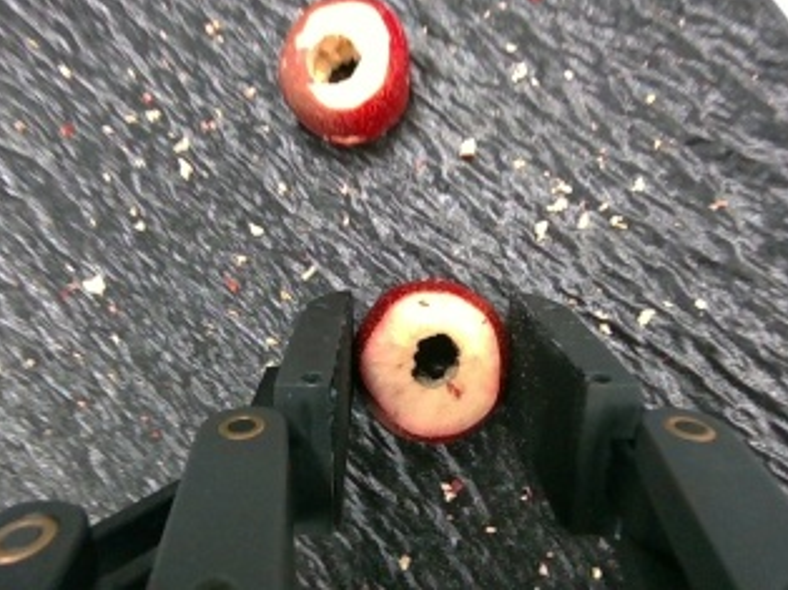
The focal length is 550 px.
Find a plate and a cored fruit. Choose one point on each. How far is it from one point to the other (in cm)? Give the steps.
Plate: at (668, 177), depth: about 11.2 cm
Cored fruit: at (430, 360), depth: about 8.8 cm
Gap across the image: about 6.2 cm
Depth gap = 11.2 - 8.8 = 2.4 cm
Total distance = sqrt(gap across the image^2 + depth gap^2) = sqrt(6.2^2 + 2.4^2) = 6.6 cm
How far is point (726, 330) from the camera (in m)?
0.107
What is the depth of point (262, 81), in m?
0.129
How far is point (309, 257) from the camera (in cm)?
12.7
